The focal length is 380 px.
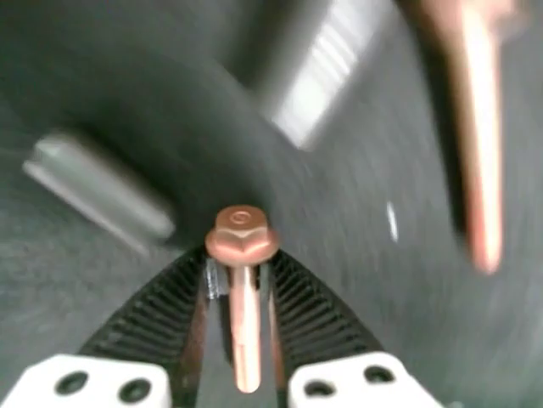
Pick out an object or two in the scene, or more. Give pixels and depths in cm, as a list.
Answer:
- copper hex bolt (242, 235): 10.7 cm

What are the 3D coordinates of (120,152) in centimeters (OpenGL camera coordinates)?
(-4.4, 1.5, -11.0)

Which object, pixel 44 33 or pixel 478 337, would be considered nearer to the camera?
pixel 44 33

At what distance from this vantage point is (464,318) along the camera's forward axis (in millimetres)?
138

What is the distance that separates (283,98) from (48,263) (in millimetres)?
102

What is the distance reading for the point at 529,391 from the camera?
0.158 meters

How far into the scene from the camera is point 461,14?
7.9 centimetres

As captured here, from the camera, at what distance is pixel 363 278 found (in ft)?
0.428

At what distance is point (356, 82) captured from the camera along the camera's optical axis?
9.8 centimetres

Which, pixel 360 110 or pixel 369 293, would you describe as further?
pixel 369 293

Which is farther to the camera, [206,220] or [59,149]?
[206,220]

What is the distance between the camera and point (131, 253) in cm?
12.9

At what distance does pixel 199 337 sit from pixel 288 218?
0.043 m

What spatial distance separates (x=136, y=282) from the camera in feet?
0.444

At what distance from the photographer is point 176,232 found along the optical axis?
124 millimetres

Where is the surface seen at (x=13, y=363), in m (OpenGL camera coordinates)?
(-0.109, -0.067, -0.161)

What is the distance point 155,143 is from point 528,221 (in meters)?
0.113

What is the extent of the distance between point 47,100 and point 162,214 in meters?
0.043
